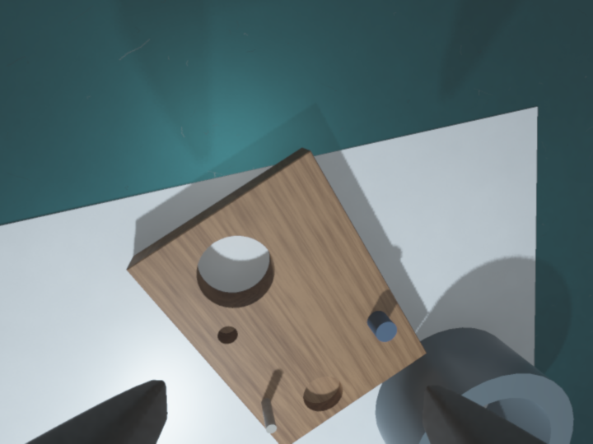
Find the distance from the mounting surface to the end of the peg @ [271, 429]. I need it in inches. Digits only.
0.8
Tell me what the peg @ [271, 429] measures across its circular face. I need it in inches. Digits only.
0.2
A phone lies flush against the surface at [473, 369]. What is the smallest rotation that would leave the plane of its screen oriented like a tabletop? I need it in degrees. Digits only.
90
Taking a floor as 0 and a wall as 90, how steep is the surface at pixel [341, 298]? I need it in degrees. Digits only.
0
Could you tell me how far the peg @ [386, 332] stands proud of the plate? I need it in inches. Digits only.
0.5
